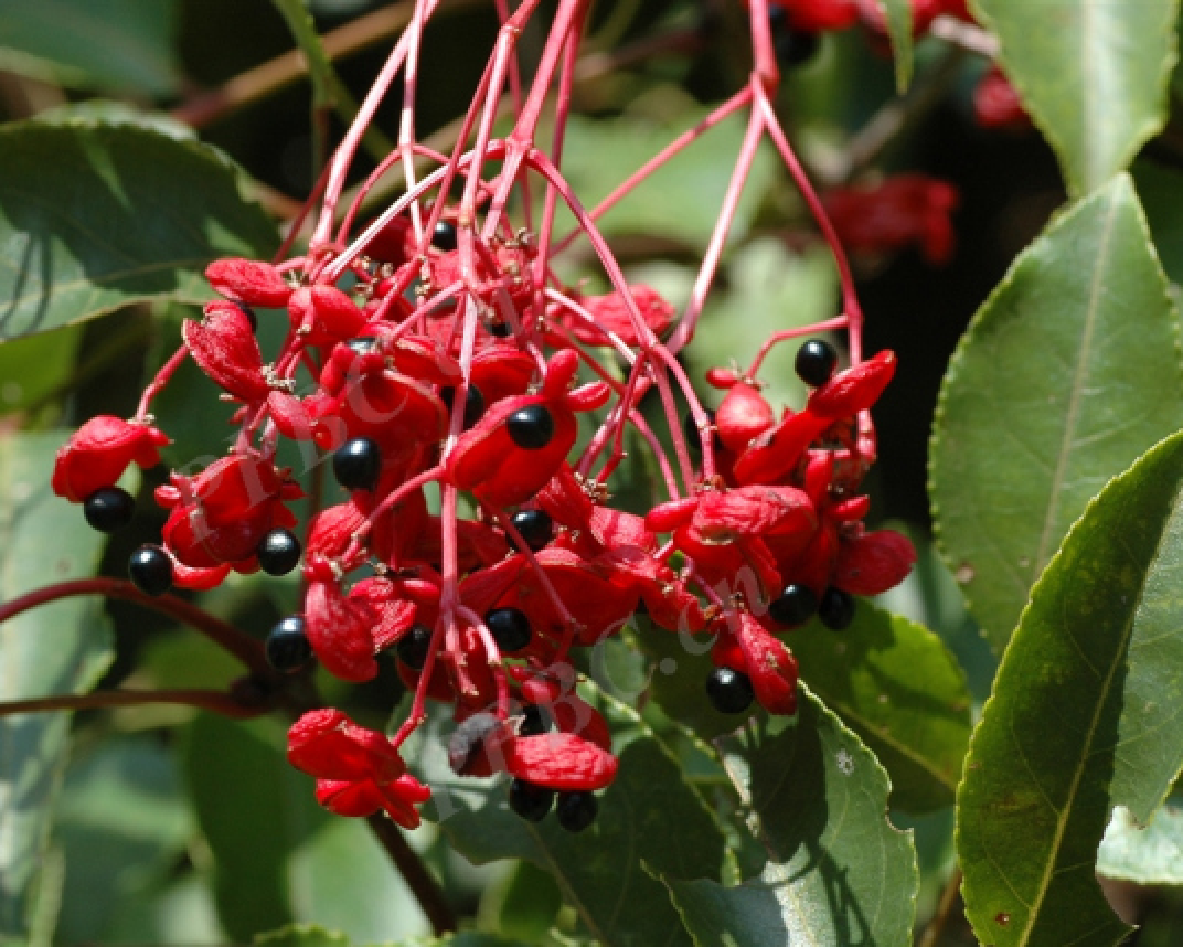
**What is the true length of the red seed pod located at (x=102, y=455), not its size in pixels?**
12 millimetres.

